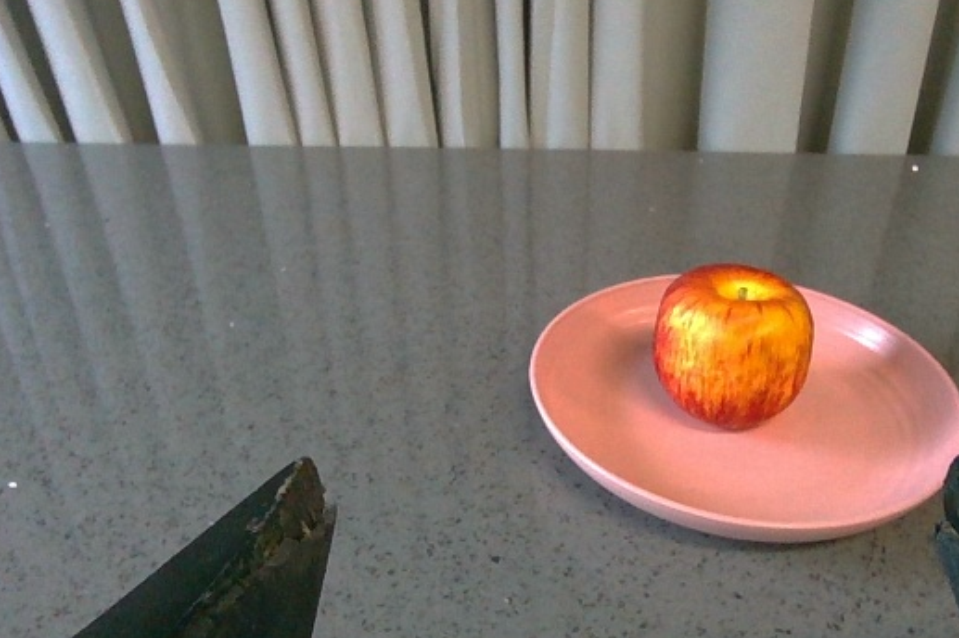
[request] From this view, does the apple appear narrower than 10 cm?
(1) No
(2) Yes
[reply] 2
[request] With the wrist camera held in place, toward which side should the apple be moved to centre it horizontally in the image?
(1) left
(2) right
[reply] 1
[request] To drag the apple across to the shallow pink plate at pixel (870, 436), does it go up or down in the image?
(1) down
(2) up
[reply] 1
